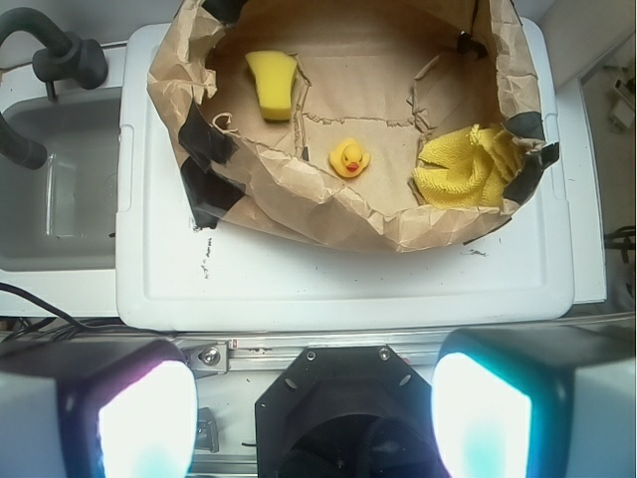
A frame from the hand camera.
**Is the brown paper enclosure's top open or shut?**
Open

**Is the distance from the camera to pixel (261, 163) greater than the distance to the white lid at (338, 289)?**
No.

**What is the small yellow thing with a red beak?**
A rubber duck

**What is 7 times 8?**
7 times 8 is 56.

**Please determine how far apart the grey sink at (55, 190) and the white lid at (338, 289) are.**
approx 318 millimetres

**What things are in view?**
There is a rubber duck, a yellow sponge-like block, a yellow cloth, brown paper with black tape, a white lid, and a grey sink with a dark tap.

